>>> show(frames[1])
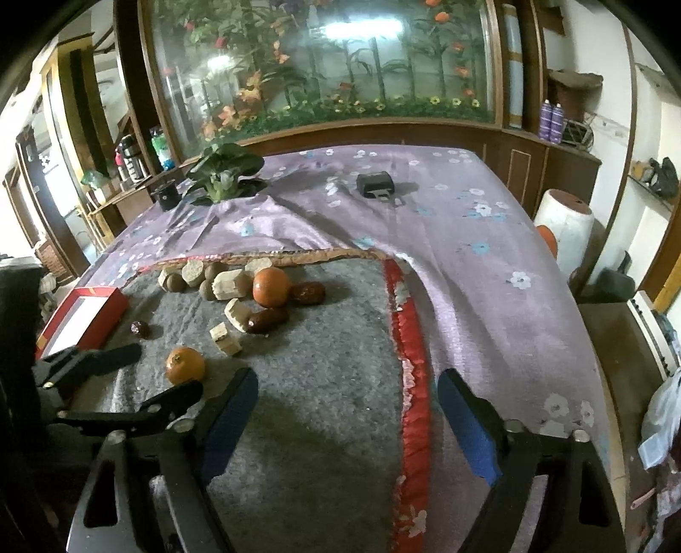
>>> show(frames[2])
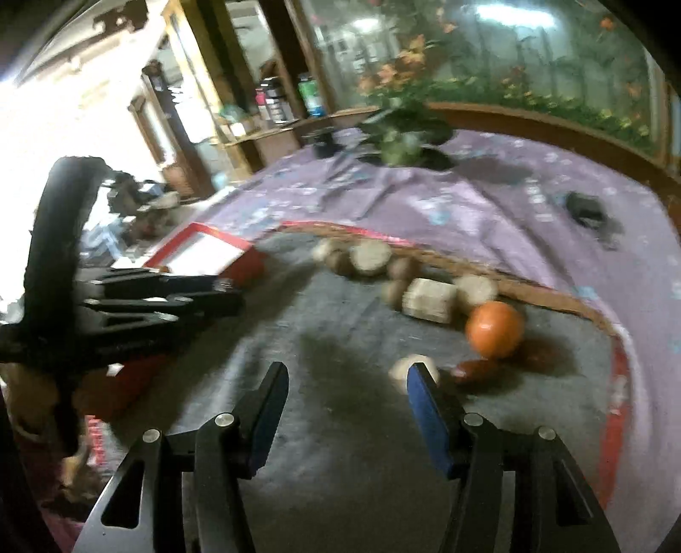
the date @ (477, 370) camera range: 13.2 centimetres
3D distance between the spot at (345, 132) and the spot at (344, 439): 75.4 centimetres
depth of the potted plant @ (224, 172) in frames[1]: 37.3 centimetres
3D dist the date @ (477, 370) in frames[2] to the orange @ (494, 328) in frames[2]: 2.6 centimetres
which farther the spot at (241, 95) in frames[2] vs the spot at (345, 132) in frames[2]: the spot at (241, 95) in frames[2]
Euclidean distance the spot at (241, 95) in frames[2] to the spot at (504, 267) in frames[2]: 241.3 centimetres
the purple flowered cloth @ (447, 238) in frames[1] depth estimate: 26.6 centimetres
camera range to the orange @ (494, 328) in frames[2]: 12.9 centimetres
